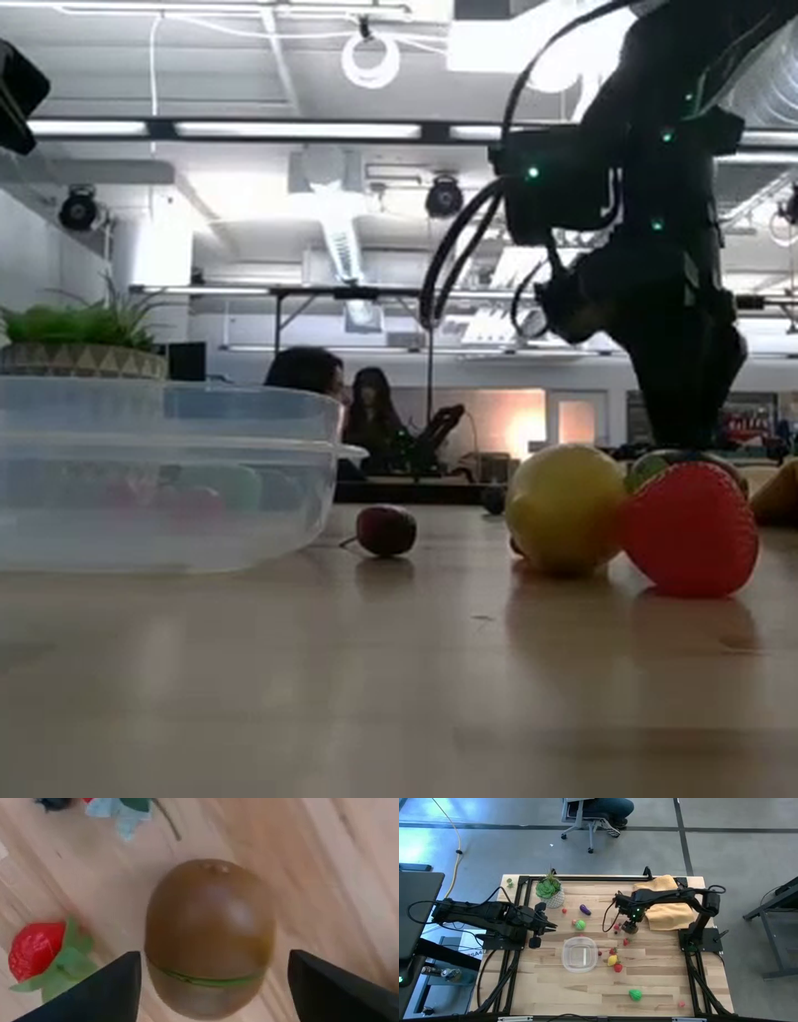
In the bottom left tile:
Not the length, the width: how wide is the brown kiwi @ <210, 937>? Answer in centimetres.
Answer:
5 cm
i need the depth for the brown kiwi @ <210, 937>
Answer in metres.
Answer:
0.11 m
